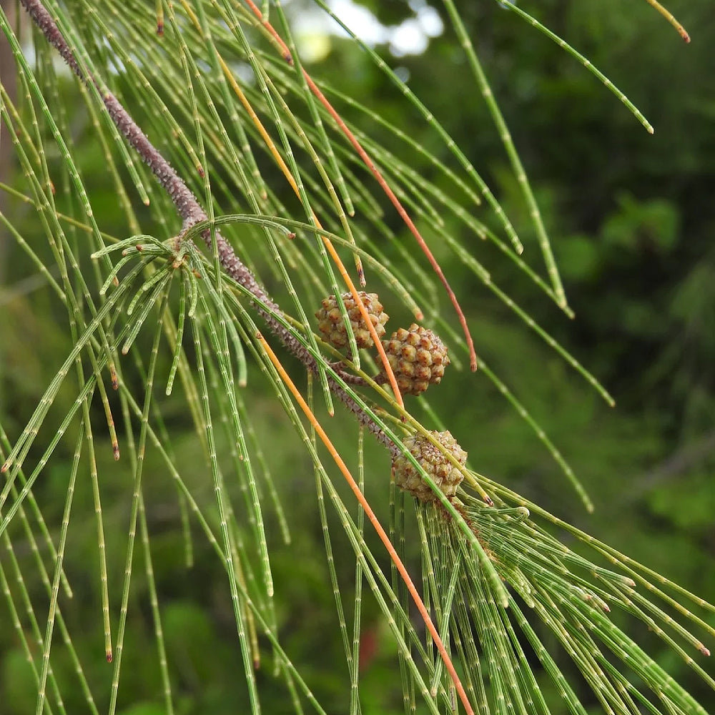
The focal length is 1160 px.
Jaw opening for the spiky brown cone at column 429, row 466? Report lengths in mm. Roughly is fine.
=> The spiky brown cone at column 429, row 466: about 12 millimeters.
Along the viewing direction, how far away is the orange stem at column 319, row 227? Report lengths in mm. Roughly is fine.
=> Looks like 180 millimeters.
